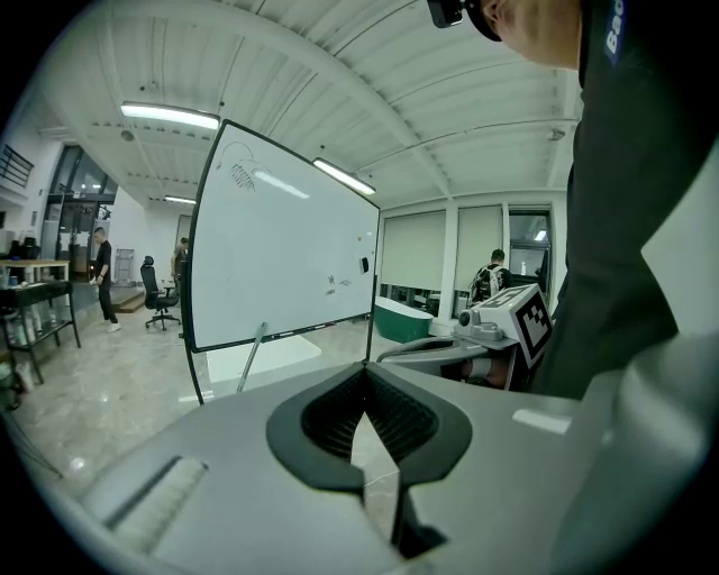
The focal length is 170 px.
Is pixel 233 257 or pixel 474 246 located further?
pixel 474 246

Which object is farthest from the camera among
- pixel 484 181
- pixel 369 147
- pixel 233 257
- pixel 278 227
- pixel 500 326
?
pixel 484 181

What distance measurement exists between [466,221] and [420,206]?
1040 millimetres

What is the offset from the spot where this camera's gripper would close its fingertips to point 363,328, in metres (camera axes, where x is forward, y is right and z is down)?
(3.238, 0.003, 0.929)

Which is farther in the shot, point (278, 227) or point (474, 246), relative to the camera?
point (474, 246)

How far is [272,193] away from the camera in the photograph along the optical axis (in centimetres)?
63.4

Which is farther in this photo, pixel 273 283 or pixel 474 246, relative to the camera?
pixel 474 246

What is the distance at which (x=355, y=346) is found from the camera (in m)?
2.52

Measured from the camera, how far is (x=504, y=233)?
2256mm

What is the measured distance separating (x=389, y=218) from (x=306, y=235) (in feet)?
11.55

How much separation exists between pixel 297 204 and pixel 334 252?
34.3 centimetres

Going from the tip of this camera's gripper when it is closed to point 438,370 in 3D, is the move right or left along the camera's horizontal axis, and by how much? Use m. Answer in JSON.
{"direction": "right", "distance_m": 0.062}

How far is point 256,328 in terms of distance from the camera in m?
0.64

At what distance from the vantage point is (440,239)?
3.20m

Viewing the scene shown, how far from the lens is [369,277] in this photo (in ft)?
4.32

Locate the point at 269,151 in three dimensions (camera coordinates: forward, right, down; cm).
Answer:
(57.5, -40.8, -56.3)

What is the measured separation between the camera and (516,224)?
7.640 feet

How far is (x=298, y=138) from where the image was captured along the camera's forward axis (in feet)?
5.88

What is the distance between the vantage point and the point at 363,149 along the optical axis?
2.05 m

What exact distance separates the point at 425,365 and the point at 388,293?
156.96 inches

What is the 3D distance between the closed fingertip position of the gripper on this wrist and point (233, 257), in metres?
0.67

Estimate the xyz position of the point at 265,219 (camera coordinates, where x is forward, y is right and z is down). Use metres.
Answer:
(0.630, -0.407, -0.254)

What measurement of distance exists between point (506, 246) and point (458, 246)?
32.91 inches

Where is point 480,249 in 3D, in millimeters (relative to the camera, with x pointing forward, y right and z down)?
(2633, 2081, -537)

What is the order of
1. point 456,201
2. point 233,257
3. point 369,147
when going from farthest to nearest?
point 456,201 > point 369,147 > point 233,257

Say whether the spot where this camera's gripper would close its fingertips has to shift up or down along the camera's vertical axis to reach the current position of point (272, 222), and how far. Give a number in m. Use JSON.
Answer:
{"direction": "up", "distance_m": 0.300}

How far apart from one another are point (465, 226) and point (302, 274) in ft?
10.21
